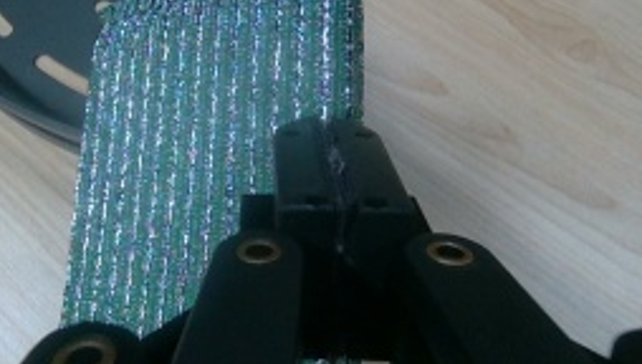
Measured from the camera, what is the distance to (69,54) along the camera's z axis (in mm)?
251

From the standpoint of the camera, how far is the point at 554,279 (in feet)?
0.768

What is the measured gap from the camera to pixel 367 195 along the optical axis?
83mm

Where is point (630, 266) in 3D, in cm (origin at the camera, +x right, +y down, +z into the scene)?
(12.4, 3.4, 23.7)

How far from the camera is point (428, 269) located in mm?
72

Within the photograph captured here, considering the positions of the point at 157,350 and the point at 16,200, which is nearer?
the point at 157,350

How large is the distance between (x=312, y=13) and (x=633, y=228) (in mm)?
179

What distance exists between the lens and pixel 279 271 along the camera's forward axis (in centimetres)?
7.1

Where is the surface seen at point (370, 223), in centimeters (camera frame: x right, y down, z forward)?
(0.7, 0.6, 8.0)

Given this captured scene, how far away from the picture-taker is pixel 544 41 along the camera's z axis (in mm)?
265

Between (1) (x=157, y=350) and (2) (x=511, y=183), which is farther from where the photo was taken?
(2) (x=511, y=183)

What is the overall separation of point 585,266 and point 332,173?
0.182 metres

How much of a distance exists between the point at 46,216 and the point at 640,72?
0.275 meters

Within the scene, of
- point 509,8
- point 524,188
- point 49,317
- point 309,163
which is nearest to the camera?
point 309,163

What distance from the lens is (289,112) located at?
0.438 ft

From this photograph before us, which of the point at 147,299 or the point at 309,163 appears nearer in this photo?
the point at 309,163

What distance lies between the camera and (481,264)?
0.243 ft

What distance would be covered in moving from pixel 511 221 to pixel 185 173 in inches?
5.81

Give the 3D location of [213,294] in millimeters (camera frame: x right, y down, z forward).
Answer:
(-13, 13, 66)

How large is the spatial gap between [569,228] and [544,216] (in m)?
0.011

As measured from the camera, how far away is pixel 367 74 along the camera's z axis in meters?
0.256

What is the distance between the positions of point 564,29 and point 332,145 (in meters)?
0.211

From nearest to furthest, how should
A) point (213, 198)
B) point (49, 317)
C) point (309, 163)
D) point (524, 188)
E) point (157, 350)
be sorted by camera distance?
point (157, 350) < point (309, 163) < point (213, 198) < point (49, 317) < point (524, 188)
